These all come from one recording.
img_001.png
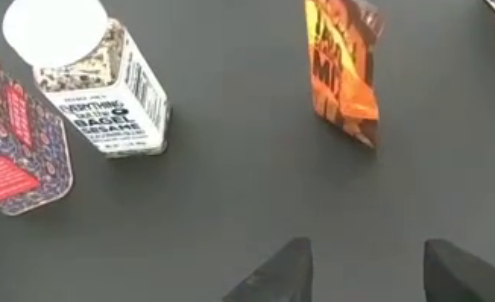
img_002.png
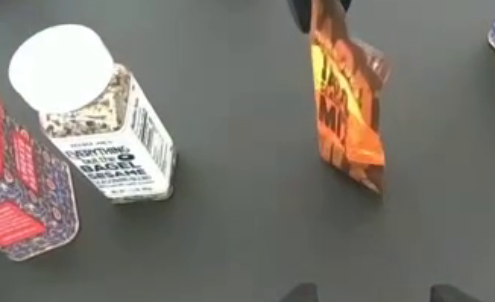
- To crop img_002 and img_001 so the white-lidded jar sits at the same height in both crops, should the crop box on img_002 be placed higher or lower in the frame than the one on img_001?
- lower
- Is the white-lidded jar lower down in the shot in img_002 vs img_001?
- yes
